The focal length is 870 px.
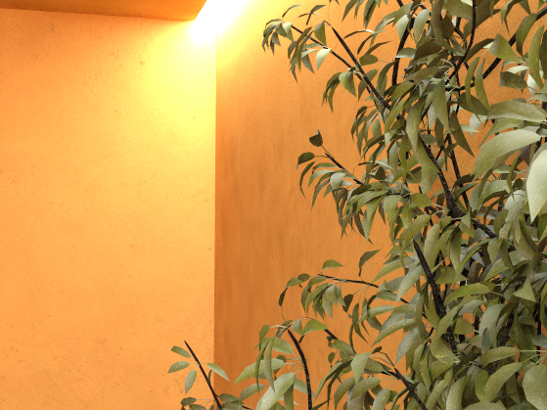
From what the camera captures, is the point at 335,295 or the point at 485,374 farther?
the point at 335,295

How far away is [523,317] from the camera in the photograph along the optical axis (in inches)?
42.3

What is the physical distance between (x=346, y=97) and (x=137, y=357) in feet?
8.29

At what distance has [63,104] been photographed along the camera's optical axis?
464cm

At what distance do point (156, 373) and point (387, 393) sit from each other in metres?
3.45

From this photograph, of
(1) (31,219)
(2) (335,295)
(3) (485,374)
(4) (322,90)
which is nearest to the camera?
(3) (485,374)

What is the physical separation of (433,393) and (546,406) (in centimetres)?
23

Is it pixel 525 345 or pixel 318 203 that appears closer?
pixel 525 345

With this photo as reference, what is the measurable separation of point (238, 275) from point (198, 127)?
1026mm

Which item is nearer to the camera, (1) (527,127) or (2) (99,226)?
(1) (527,127)

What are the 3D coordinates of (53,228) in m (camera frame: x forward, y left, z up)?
(4.60, 1.17, -0.13)

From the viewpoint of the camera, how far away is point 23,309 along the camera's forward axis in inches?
179

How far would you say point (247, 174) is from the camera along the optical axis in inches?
158

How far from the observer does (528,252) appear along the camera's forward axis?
3.41 ft

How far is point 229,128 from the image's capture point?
445 centimetres

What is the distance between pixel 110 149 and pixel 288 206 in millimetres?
1708

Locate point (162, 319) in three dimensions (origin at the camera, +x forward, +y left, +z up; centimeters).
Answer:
(472, 61, -63)

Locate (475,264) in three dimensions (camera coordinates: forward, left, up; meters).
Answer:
(1.51, -0.35, -0.10)

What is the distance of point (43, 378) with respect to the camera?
179 inches

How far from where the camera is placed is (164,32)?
15.7 ft

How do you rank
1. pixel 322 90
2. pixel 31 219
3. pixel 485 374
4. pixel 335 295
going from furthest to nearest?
1. pixel 31 219
2. pixel 322 90
3. pixel 335 295
4. pixel 485 374

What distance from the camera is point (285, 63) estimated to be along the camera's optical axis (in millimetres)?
3378

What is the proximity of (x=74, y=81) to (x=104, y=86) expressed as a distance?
0.51 feet
